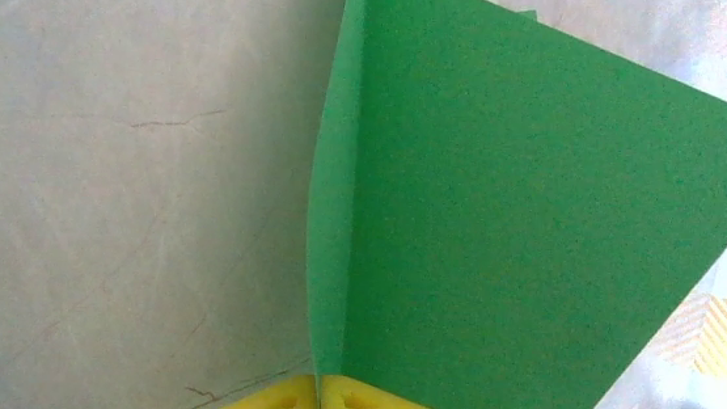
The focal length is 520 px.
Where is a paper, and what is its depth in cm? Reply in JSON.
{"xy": [533, 168], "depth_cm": 8.9}
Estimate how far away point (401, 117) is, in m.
0.097
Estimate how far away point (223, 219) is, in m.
0.094
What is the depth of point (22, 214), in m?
0.071
